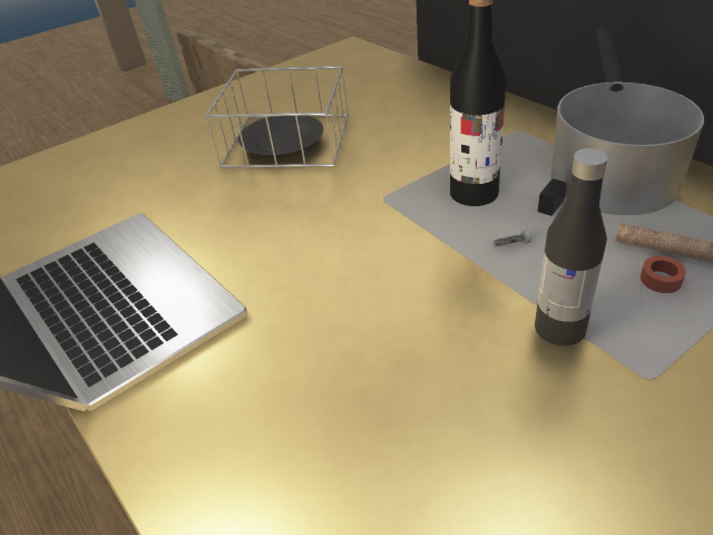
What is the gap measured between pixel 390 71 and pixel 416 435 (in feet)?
3.02

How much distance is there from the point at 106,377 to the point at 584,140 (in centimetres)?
67.9

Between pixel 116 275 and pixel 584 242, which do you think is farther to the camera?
pixel 116 275

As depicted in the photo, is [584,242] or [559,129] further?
[559,129]

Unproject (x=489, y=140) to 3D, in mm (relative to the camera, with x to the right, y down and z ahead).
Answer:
(187, -177, 824)

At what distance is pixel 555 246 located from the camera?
596mm

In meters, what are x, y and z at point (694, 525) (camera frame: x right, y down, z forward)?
(0.297, 0.227, 0.506)

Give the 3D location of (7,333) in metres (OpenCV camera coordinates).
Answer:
(-0.391, 0.074, 0.693)

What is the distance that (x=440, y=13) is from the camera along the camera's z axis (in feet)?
5.03

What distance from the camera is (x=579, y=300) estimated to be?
624mm

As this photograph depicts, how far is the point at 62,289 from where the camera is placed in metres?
0.82

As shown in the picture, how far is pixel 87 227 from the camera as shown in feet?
3.12

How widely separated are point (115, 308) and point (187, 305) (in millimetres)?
95

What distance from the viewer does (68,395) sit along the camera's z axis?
2.154ft

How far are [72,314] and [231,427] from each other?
291 millimetres

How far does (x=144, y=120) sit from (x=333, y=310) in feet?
2.32

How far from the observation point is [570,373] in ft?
2.11

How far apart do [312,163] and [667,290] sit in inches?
23.65

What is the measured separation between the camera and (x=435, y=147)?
104.0 cm

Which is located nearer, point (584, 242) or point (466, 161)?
point (584, 242)

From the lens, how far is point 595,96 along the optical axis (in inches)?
36.38
